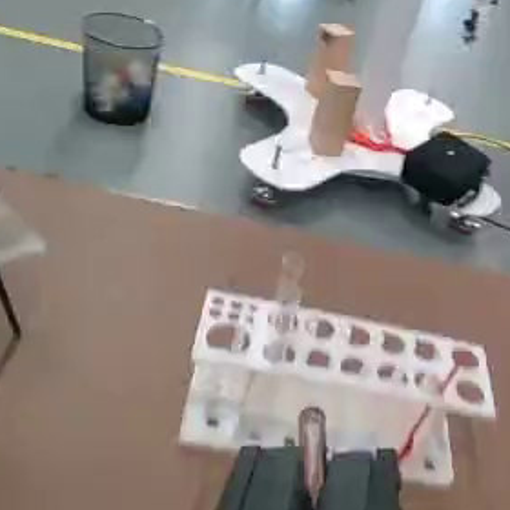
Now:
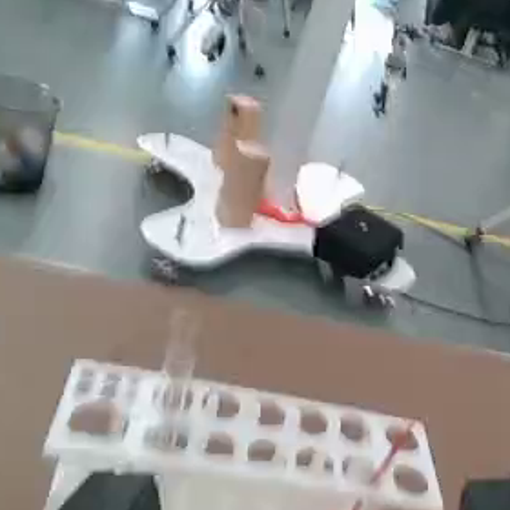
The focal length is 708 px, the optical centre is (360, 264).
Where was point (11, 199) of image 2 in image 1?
[121, 130]
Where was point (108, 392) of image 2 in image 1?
[233, 316]
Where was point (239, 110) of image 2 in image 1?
[331, 40]
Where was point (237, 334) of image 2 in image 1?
[331, 266]
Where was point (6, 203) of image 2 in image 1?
[117, 133]
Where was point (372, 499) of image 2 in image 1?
[438, 405]
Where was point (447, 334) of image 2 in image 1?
out of view
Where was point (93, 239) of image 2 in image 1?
[197, 166]
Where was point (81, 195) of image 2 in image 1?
[184, 124]
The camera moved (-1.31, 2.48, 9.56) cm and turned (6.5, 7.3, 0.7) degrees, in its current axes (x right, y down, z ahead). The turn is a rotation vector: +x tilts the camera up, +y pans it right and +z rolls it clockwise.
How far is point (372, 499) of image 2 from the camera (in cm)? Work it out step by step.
In image 1: (438, 405)
Lens distortion: small
With the camera's turn undone = (438, 405) rotated by (-6.5, -7.3, -0.7) degrees = (351, 489)
Parallax in x = 351 − 372 = -21 px
Pixels from centre = 351 − 360 = -9 px
Depth = (focal length × move right − pixels from centre × move ahead) ÷ parallax = (708 × (-1.31) − (-9) × 9.56) ÷ (-21) = (-927.48 − (-86.04)) ÷ (-21) = -841.44 ÷ (-21) = 40.1 cm
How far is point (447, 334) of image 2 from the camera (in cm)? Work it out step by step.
In image 1: out of view, so can't triangulate
Depth by eye ≈ 230.6 cm
